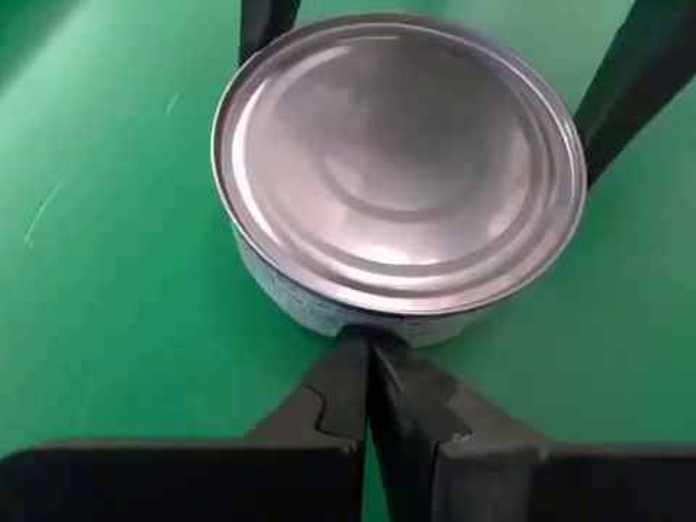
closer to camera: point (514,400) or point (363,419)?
Point (363,419).
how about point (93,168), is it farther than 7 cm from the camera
Yes.
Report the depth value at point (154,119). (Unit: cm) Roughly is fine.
About 15 cm.
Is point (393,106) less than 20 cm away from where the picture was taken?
Yes.
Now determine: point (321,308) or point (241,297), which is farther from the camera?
Point (241,297).
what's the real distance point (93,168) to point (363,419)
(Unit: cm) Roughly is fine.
About 12 cm.
